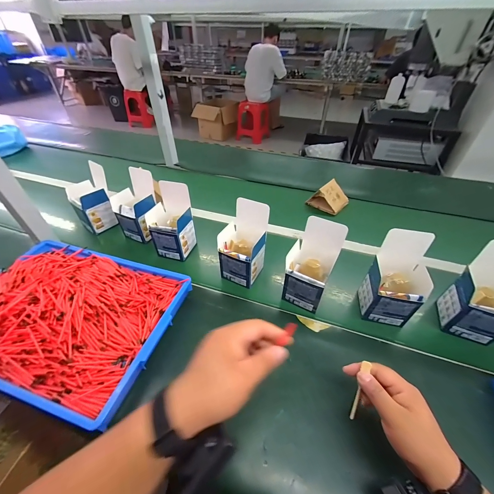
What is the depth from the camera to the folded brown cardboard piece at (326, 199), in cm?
80.5
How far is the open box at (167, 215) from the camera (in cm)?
60.1
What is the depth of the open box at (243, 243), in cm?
53.8
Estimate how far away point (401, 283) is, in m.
0.412
